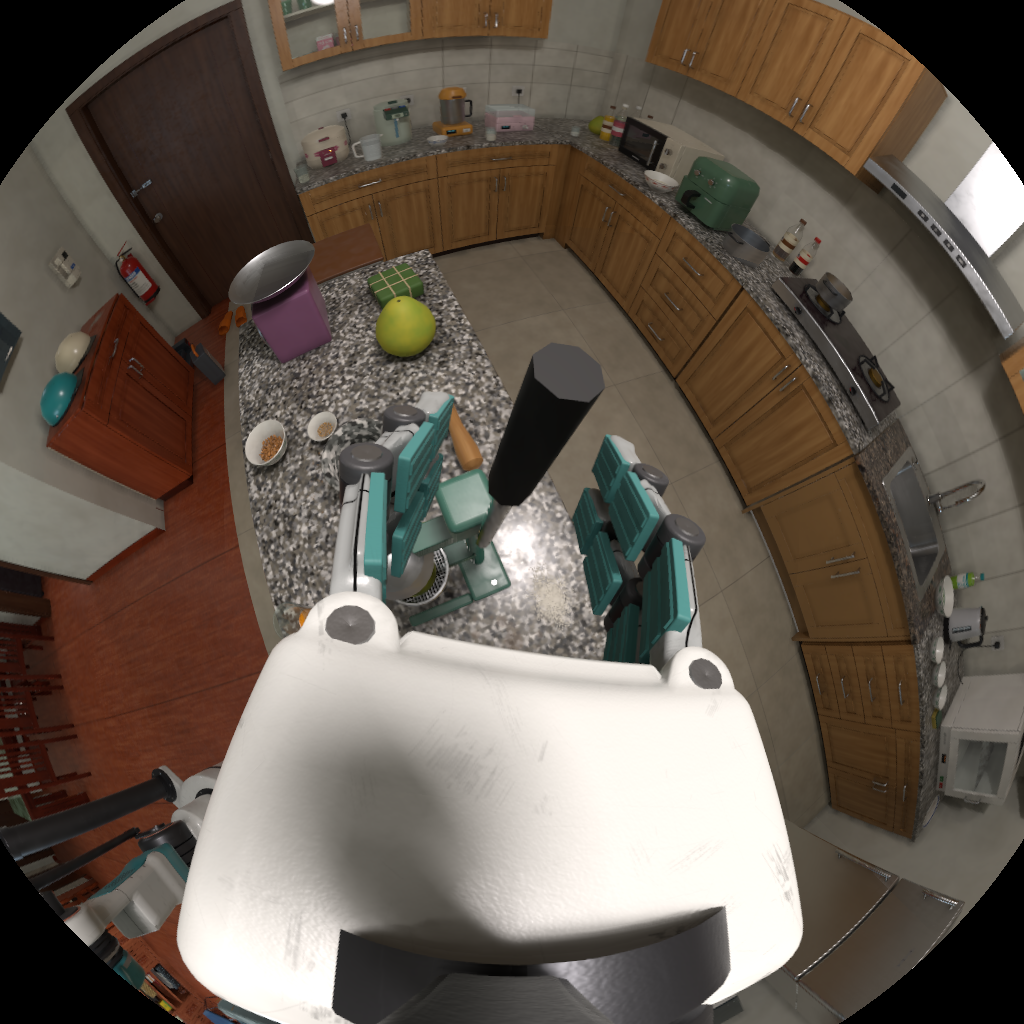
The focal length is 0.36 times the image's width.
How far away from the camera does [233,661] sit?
52.20 inches

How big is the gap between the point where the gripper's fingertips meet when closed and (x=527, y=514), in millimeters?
595

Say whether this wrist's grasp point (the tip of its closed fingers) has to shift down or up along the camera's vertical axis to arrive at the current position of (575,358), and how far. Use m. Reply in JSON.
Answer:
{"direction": "up", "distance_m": 0.039}

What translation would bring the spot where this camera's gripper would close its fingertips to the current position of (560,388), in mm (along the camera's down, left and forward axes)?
(-26, -13, -39)

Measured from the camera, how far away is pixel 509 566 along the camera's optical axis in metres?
0.713

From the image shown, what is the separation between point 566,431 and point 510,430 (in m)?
0.027

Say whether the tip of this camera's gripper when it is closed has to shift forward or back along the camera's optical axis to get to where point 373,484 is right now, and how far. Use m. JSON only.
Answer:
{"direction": "back", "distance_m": 0.067}

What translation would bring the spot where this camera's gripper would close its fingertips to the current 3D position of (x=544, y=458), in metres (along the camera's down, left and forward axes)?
(-0.009, -0.011, -0.001)

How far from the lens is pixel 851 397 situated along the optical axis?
0.917 meters

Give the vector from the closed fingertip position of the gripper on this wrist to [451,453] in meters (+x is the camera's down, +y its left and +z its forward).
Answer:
(-0.112, 0.131, 0.618)

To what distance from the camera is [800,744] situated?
1.364 m

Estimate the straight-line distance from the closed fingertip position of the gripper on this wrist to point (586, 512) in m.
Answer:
0.035

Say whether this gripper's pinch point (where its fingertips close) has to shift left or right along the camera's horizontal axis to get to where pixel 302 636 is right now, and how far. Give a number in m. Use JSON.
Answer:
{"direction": "left", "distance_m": 0.032}

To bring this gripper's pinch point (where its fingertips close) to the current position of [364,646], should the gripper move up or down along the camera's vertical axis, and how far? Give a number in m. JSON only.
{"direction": "down", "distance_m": 0.032}

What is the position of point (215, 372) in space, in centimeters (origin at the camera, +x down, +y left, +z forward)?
(-86.3, 183.5, 162.7)

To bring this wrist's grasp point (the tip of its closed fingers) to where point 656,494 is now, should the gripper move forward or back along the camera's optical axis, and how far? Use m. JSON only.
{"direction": "back", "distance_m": 0.030}

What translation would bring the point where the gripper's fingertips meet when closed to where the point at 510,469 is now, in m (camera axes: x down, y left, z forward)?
(-0.007, 0.003, 0.015)

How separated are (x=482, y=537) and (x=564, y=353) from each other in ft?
0.670

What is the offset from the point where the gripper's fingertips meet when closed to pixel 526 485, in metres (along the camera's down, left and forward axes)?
(0.000, -0.005, 0.026)

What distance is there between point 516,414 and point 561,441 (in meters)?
0.020
